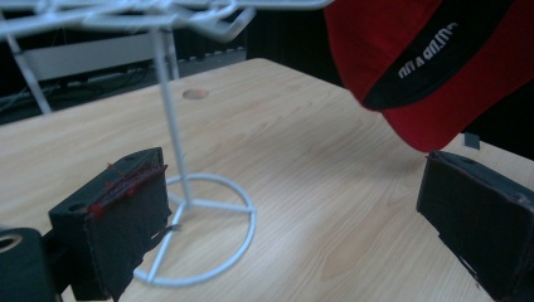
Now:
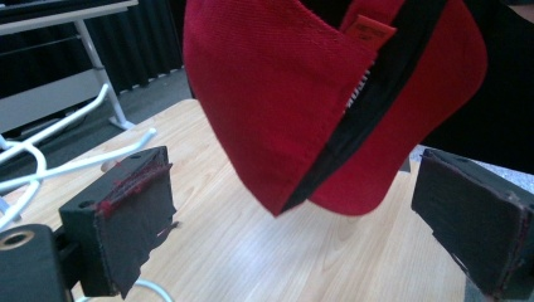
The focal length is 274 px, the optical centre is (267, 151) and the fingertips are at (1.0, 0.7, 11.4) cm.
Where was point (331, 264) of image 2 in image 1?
[397, 201]
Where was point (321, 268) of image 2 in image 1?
[387, 202]
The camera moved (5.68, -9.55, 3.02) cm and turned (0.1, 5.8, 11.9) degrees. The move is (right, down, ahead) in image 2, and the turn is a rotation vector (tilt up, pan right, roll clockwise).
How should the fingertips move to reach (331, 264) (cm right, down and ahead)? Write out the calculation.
Same point in image 1: (397, 201)
Lens distortion: small
With the camera's turn undone = (397, 201) rotated by (-0.1, -5.8, -11.9) degrees = (372, 175)
Shift in y = 175 - 264 = -89 px
Pixels from centre = 175 - 151 = 24 px
Depth = (focal length × move down - pixels from centre × move ahead) / shift = (274 × (-9.55) - 24 × 3.02) / (-89) = (-2616.7 - 72.48) / (-89) = -2689.18 / (-89) = 30.2 cm
Right of the camera ≈ 7.2 cm
Down from the camera ≈ 12.6 cm
From the fingertips = (right, down, depth) - fingertips = (7.2, 12.6, 30.2) - (1.0, 0.7, 11.4) = (6.2, 11.9, 18.8) cm
If I closed now, would that point be between the fingertips? no
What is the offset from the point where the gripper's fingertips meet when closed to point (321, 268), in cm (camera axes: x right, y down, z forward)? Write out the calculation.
Same point in image 1: (387, 202)
Lens distortion: small
With the camera's turn undone = (387, 202) rotated by (-0.1, -5.8, -11.9) degrees = (363, 178)
Shift in y = 178 - 268 = -90 px
Pixels from centre = 178 - 151 = 27 px
Depth = (focal length × move down - pixels from centre × move ahead) / shift = (274 × (-9.55) - 27 × 3.02) / (-90) = (-2616.7 - 81.54) / (-90) = -2698.24 / (-90) = 30.0 cm
Right of the camera = (x - centre x) × depth / focal length = (321 - 267) × 30.0 / 274 = 5.9 cm
Down from the camera = (y - centre y) × depth / focal length = (268 - 151) × 30.0 / 274 = 12.8 cm
From the fingertips = (right, down, depth) - fingertips = (5.9, 12.8, 30.0) - (1.0, 0.7, 11.4) = (4.9, 12.1, 18.6) cm
If I closed now, would that point be between the fingertips? no
